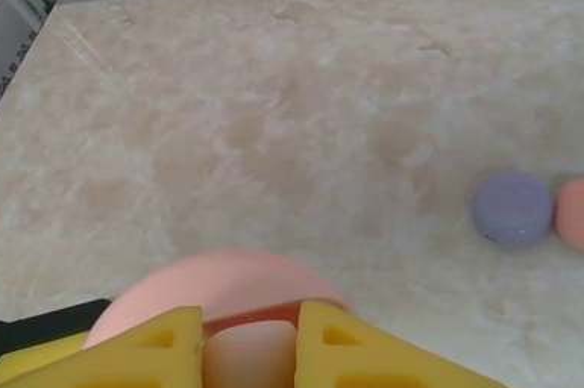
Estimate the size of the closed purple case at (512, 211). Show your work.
Real size ≈ 4.9 cm
Edges: (504, 244), (522, 172)
Apparent size = √((522 − 504)² + (244 − 172)²) = 74 px
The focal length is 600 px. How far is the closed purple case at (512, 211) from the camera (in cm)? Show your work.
Depth = focal length × real size / apparent size = 600 × 4.9 / 74 = 39.7 cm
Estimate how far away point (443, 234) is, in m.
0.407
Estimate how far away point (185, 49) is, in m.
0.634
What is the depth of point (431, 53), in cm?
50.0
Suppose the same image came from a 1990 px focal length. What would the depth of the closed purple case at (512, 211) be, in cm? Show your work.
Depth = focal length × real size / apparent size = 1990 × 4.9 / 74 = 131.8 cm
